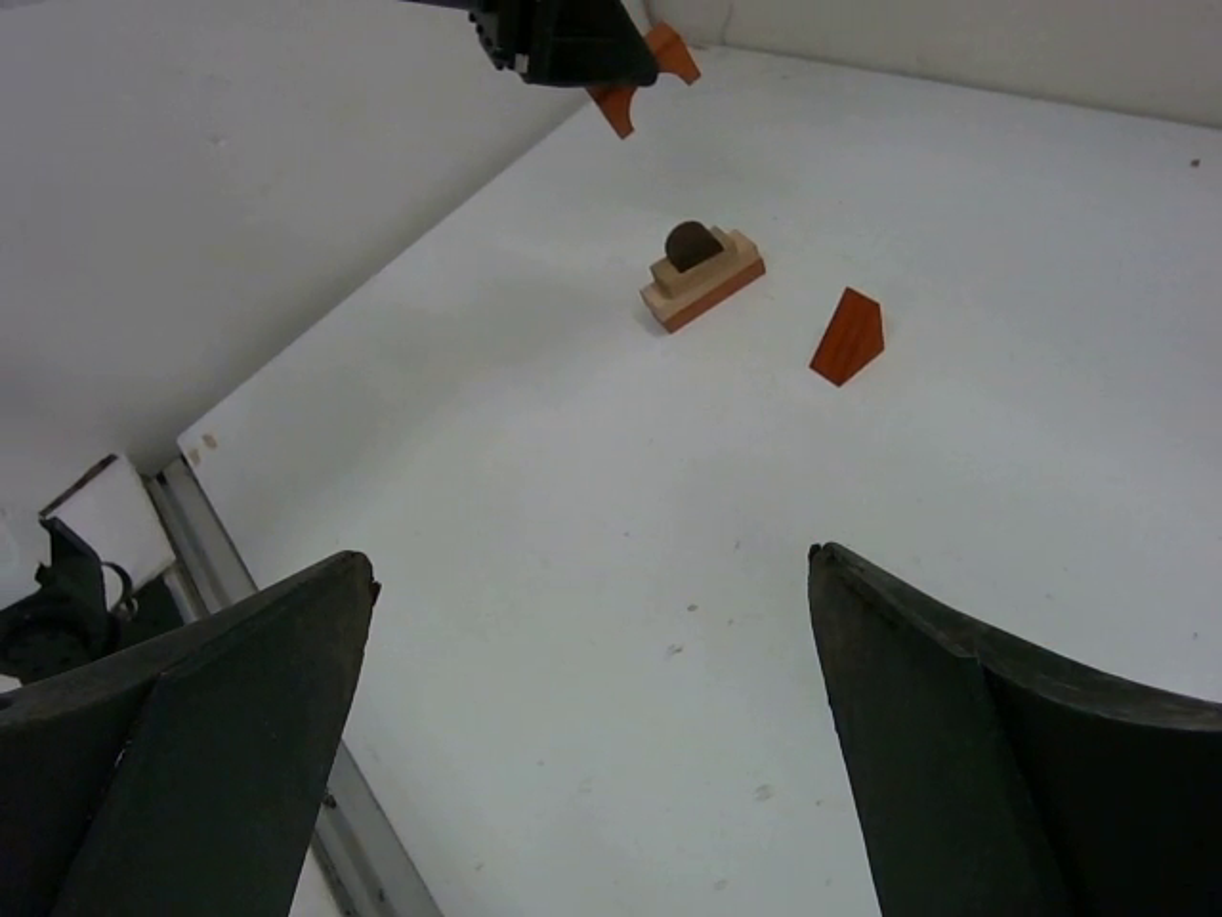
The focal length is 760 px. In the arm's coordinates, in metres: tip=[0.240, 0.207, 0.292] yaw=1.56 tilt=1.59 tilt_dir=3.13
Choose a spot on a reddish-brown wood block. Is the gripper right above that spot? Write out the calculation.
Reddish-brown wood block: pixel (850, 342)
Going straight down, the gripper lands at: (799, 872)
Offset right in the picture ≈ 0.086 m
Offset up in the picture ≈ 0.293 m
Picture right, in the arm's axes = (cos(yaw), sin(yaw)) = (cos(1.56), sin(1.56)) = (0.011, 1.000)
Picture up, in the arm's axes = (-sin(yaw), cos(yaw)) = (-1.000, 0.011)
Move = offset right × picture right + offset up × picture up = 0.086 × (0.011, 1.000) + 0.293 × (-1.000, 0.011) = (-0.292, 0.089) m
New position = tip + move = (0.240, 0.207) + (-0.292, 0.089) = (-0.052, 0.296) m
Length of the move = √((-0.292)² + 0.089²) = 0.305 m
Lined up (within 0.02 m)? 0.305 ≥ 0.02, so no
